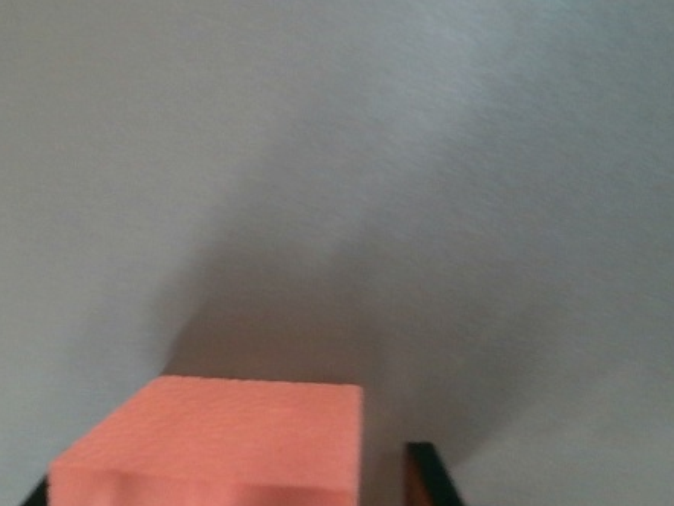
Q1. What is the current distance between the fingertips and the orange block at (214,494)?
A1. 0.060 metres

